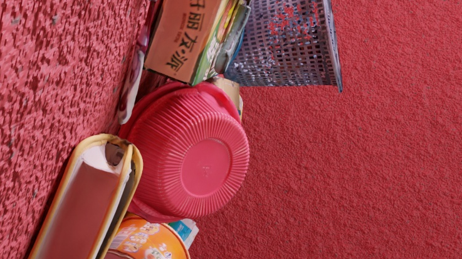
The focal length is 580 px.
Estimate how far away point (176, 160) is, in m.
0.673
